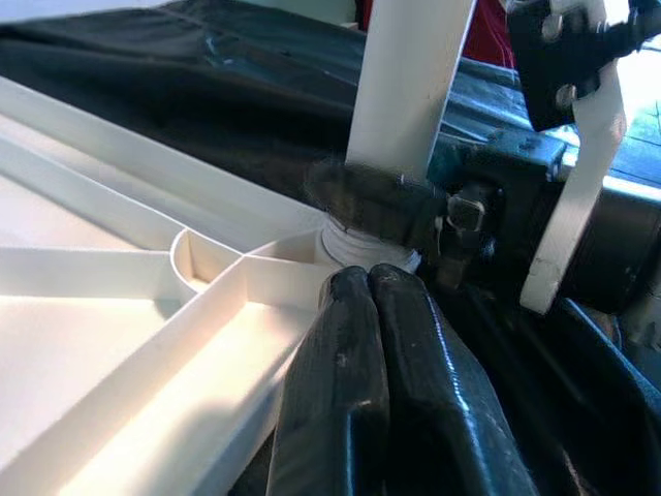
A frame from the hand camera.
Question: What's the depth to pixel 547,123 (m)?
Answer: approximately 0.132 metres

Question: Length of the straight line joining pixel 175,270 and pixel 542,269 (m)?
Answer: approximately 0.141 metres

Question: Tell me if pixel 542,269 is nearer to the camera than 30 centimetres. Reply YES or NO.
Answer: YES

